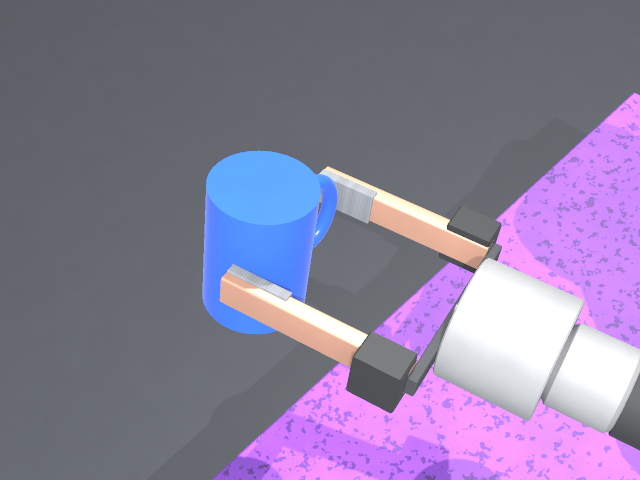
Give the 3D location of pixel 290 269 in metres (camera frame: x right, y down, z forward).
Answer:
(-0.017, 0.017, 0.529)

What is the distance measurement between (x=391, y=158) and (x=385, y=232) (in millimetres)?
173

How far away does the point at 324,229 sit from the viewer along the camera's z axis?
23.49 inches

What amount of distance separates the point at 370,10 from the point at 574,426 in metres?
1.466

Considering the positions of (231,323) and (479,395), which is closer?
(479,395)

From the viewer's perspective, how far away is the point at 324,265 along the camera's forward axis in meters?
1.581

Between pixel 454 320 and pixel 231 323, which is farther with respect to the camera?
pixel 231 323

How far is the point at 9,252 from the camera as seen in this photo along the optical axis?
1.690 metres

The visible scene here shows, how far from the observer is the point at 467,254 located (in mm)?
567

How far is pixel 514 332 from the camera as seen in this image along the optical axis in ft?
1.579

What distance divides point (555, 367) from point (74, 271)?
1288mm

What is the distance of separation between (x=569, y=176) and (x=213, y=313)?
0.364m

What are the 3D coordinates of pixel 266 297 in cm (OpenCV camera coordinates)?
(-3.0, 3.2, 50.6)

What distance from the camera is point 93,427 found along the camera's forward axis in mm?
1451

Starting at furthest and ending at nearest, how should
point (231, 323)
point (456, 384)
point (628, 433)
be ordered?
point (231, 323) > point (456, 384) > point (628, 433)

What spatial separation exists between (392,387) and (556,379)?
0.291 ft

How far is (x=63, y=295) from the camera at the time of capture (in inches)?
63.58

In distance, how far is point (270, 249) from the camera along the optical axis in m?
0.510

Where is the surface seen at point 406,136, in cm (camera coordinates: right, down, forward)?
(16.4, -19.6, 173.6)

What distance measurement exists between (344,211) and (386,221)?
0.030 meters

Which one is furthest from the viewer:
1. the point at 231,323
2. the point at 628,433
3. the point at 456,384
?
the point at 231,323

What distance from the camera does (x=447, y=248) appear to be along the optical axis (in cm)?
57.2
